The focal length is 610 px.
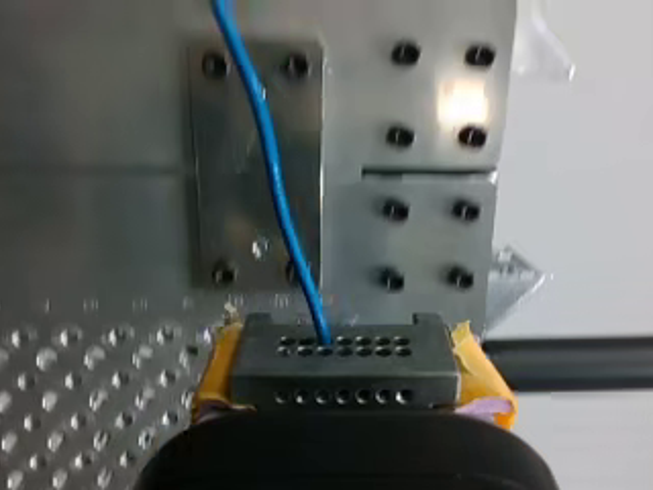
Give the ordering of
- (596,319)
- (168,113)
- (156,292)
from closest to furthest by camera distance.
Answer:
(168,113) → (156,292) → (596,319)

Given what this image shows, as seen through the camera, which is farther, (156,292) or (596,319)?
(596,319)

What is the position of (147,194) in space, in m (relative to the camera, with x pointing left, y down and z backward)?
(0.072, -0.020, -0.249)

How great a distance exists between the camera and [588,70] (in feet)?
0.891

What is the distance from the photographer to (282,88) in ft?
0.771

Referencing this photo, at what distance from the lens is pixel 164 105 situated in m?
0.239

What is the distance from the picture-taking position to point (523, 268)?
0.298 m

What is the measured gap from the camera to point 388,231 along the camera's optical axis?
0.261 meters

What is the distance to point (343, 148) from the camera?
0.819 ft

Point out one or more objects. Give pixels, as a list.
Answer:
- cable (274, 174)

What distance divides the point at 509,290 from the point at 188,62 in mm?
175

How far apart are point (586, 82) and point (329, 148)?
0.121 metres

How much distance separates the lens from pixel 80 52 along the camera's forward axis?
0.232m

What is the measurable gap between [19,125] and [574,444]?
31.7cm

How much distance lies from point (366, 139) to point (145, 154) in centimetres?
8.8

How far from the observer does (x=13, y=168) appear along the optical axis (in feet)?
0.794

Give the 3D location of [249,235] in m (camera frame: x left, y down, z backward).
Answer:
(0.031, -0.004, -0.252)
